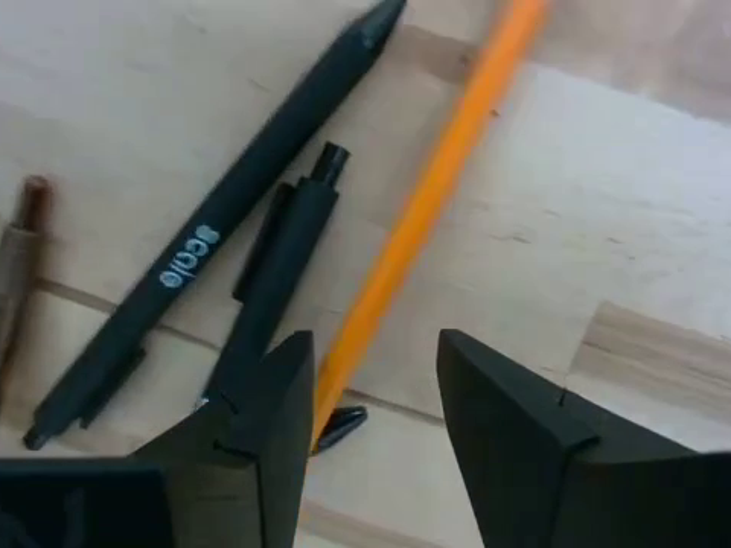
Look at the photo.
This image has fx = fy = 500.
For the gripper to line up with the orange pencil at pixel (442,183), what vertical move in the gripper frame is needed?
The orange pencil at pixel (442,183) is 3.6 centimeters up.

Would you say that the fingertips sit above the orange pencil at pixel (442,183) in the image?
No.

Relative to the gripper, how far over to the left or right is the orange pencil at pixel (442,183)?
1.2 centimeters right or so.

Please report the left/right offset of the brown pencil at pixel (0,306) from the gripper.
Roughly 9.8 centimeters left for the brown pencil at pixel (0,306).

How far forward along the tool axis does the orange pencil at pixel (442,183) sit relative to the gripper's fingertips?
Roughly 1.4 centimeters.

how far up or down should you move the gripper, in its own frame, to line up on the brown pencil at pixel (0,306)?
You need 0.3 centimeters up.

